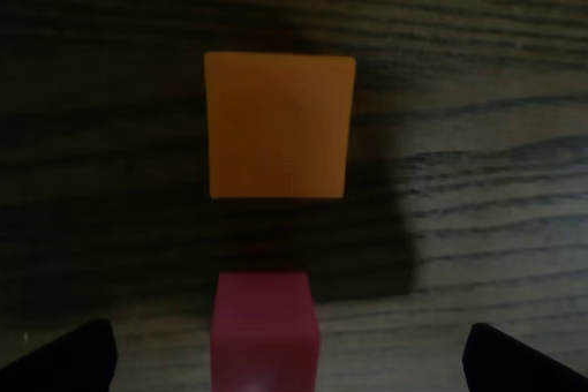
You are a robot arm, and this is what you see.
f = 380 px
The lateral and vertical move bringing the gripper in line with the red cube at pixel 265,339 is zero centimetres left and one centimetre up.
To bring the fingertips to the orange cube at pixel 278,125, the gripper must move zero centimetres left, six centimetres up and one centimetre back.
